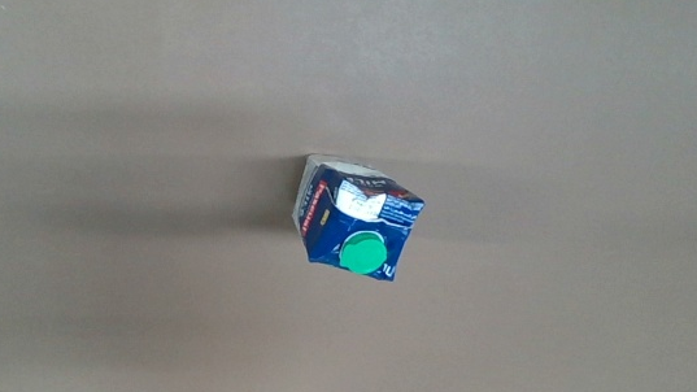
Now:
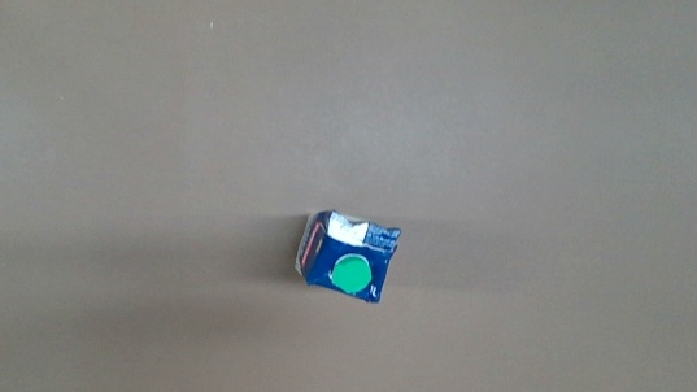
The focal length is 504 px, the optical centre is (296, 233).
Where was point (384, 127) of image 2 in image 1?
[401, 52]
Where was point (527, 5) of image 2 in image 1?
out of view
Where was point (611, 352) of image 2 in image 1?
[628, 306]
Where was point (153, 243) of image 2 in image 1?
[129, 186]
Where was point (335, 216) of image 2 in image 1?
[346, 184]
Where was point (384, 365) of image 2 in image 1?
[386, 318]
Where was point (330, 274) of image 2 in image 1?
[337, 251]
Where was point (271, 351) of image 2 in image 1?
[265, 303]
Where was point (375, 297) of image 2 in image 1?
[389, 276]
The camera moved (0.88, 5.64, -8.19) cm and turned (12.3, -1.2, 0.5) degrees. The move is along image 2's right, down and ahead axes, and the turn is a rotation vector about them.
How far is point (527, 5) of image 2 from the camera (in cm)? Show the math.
Same point in image 1: out of view, so can't triangulate
Depth ≈ 60.2 cm
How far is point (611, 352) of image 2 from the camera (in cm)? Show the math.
Same point in image 1: (628, 306)
Lens distortion: small
With the camera's turn undone = (628, 306) rotated by (-12.3, 1.2, -0.5) degrees = (664, 421)
Shift in y = 421 − 352 = 69 px
Pixels from centre = 421 − 233 = 188 px
Depth = (focal length × move down − pixels from centre × move ahead) ÷ shift = (504 × 5.64 − 188 × (-8.19)) ÷ 69 = (2842.56 − (-1539.72)) ÷ 69 = 4382.28 ÷ 69 = 63.5 cm
